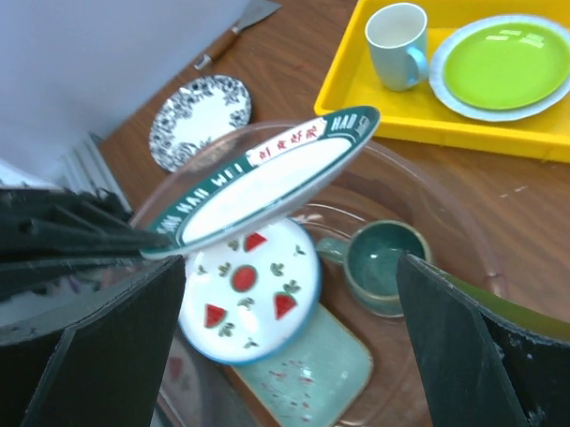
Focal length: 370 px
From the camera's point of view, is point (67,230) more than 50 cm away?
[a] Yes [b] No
b
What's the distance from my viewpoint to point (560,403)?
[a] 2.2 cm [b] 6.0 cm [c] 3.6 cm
b
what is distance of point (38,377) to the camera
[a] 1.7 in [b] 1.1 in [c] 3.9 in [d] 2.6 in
d
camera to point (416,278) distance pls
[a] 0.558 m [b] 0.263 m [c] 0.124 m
c
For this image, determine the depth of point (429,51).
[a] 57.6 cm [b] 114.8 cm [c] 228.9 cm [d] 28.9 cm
a
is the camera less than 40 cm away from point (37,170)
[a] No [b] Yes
a
